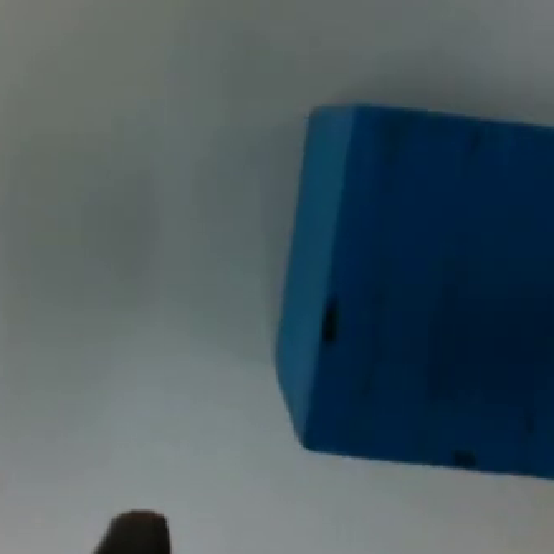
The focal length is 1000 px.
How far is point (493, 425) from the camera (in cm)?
14.4
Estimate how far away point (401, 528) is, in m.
0.20
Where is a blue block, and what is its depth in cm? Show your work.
Pixel: (482, 293)
Endpoints: (459, 469), (502, 121)
Span in the image = √((502 − 459)² + (469 − 121)²) = 351 px
Physical span ≈ 4.9 cm
Depth = focal length × physical span ÷ span in the image = 1000 × 4.9 ÷ 351 = 14.0 cm
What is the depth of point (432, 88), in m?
0.19
